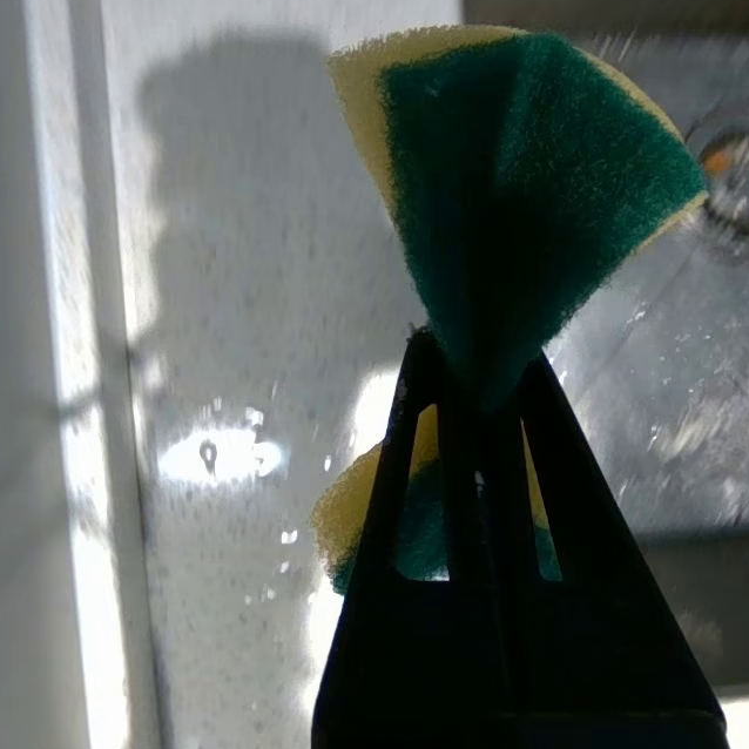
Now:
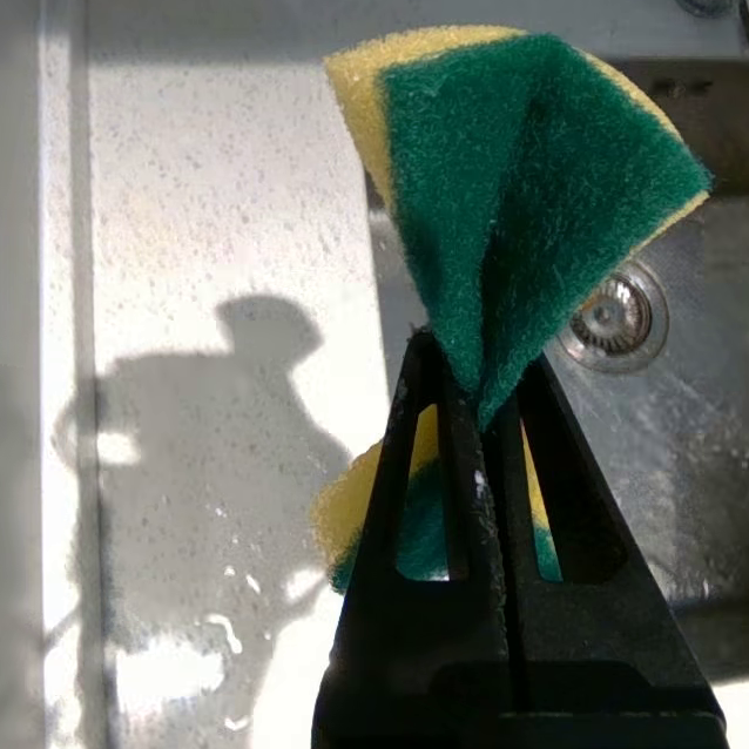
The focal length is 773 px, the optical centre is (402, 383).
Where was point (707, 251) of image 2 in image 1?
out of view
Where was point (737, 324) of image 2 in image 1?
out of view
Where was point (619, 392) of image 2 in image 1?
[742, 284]
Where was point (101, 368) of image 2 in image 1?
[131, 317]
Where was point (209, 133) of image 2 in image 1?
out of view
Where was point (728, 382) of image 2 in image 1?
out of view
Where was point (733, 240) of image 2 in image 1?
out of view
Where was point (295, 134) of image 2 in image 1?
out of view
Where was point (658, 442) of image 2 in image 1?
out of view
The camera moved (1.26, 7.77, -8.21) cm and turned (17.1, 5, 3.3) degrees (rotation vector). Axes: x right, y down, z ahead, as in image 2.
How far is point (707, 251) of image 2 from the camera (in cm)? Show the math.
Match in image 1: out of view, so can't triangulate
Estimated depth ≈ 70.7 cm
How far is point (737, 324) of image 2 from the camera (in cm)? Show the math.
Match in image 1: out of view, so can't triangulate
Estimated depth ≈ 69.5 cm
